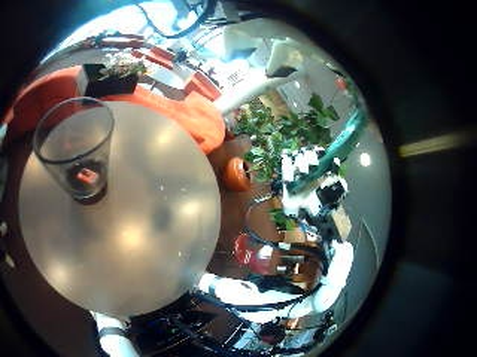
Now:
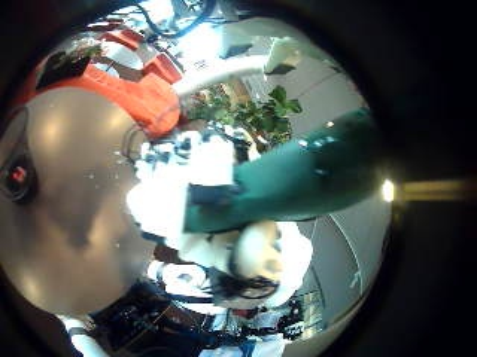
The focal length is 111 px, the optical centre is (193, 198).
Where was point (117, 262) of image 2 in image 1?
[175, 270]
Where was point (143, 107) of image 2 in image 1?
[193, 125]
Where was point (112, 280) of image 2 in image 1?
[167, 287]
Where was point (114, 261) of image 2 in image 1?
[173, 268]
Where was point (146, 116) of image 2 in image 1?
[197, 133]
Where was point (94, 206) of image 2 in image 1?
[163, 215]
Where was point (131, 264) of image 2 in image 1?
[188, 273]
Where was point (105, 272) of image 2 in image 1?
[162, 279]
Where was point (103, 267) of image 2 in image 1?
[162, 273]
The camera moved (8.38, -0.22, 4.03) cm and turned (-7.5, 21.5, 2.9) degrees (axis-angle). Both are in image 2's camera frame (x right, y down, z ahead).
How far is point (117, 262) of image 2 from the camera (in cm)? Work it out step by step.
Match in image 1: (175, 270)
Lens distortion: too large to triangulate
Estimated depth ~ 32.2 cm
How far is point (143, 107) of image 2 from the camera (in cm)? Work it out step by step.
Match in image 1: (193, 125)
Lens distortion: too large to triangulate
Estimated depth ~ 72.9 cm
